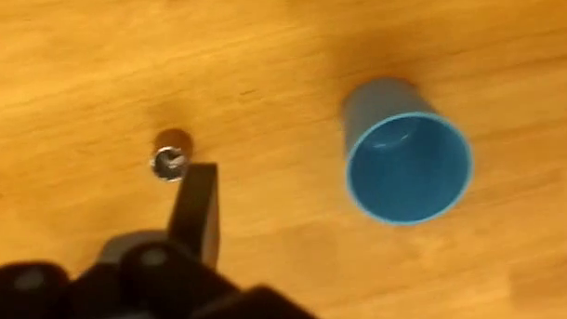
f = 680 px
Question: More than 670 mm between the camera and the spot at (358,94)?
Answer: nope

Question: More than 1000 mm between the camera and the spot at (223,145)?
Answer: nope

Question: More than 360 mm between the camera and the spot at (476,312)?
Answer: yep

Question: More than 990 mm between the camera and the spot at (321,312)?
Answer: nope

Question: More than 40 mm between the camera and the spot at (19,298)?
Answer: yep

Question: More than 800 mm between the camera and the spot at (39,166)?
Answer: nope

